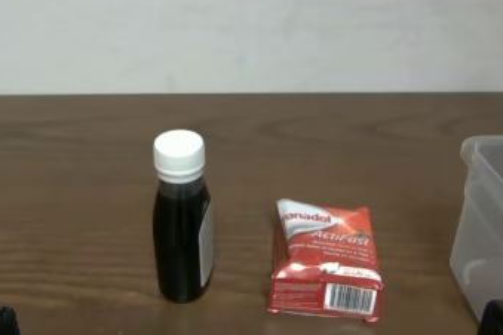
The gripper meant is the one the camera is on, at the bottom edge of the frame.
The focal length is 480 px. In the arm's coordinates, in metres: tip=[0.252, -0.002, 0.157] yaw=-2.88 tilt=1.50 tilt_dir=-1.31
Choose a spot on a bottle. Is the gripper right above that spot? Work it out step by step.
Bottle: pixel (183, 233)
Spot straight below the gripper: below the image
Gap right in the image ~ -0.029 m
Gap up in the image ~ 0.164 m
Image right, in the arm's axes = (cos(yaw), sin(yaw)) = (cos(-2.88), sin(-2.88)) = (-0.966, -0.259)
Image up, in the arm's axes = (-sin(yaw), cos(yaw)) = (0.259, -0.966)
Move = gap right * image right + gap up * image up = -0.029 * (-0.966, -0.259) + 0.164 * (0.259, -0.966) = (0.070, -0.151) m
New position = tip + move = (0.252, -0.002) + (0.070, -0.151) = (0.322, -0.153) m
Length of the move = sqrt(0.070**2 + (-0.151)**2) = 0.166 m
Lined up (within 0.02 m)? 0.166 >= 0.02, so no
